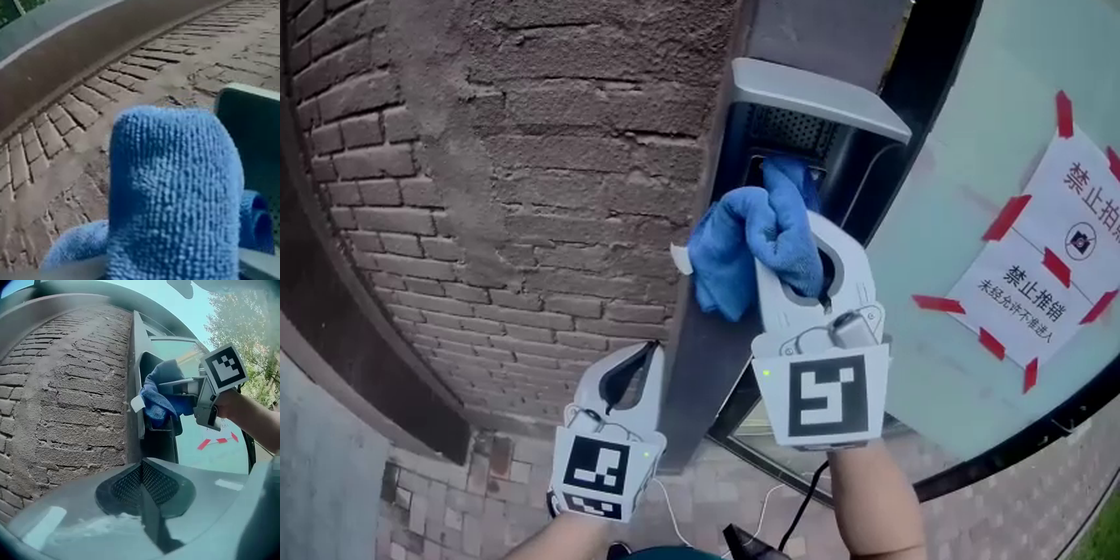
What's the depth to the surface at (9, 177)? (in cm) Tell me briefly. Estimated at 58.1 centimetres.
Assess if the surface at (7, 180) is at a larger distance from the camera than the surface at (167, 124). Yes.
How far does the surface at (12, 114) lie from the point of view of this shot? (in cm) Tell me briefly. Its depth is about 81.0 centimetres.
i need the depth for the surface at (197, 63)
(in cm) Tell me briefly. It's 61.3 centimetres away.
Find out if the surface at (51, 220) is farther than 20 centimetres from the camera Yes.
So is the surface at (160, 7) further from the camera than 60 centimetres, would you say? Yes.
